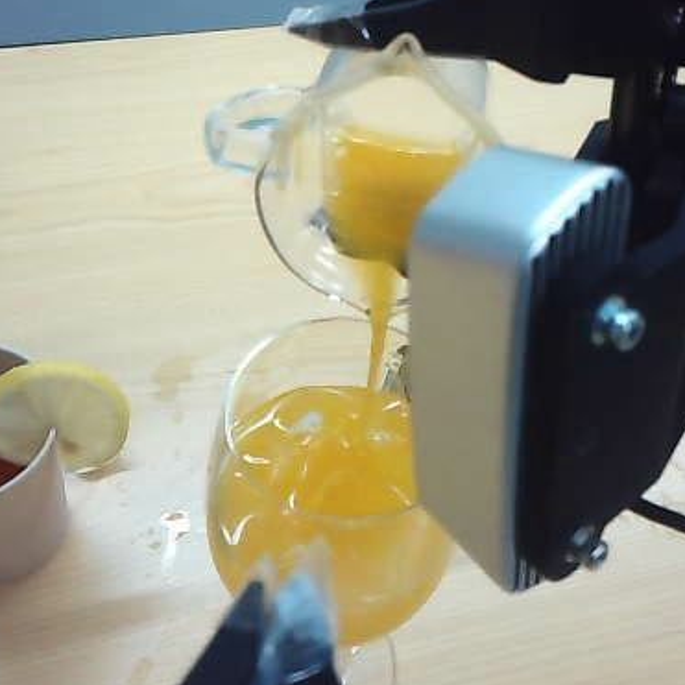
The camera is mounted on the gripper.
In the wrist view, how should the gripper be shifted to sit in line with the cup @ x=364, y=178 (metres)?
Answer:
right 0.011m; up 0.004m
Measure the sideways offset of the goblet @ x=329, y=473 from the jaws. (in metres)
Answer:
right 0.001m
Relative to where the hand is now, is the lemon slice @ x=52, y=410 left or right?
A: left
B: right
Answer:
A
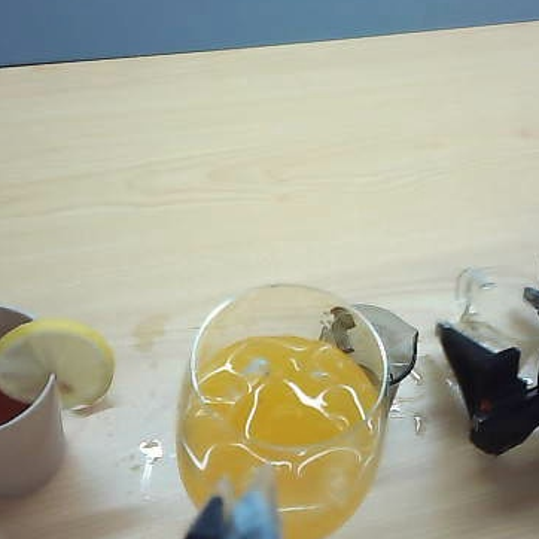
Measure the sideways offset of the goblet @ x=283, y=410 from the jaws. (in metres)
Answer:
right 0.004m
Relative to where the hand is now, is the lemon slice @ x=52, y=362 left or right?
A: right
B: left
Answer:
B
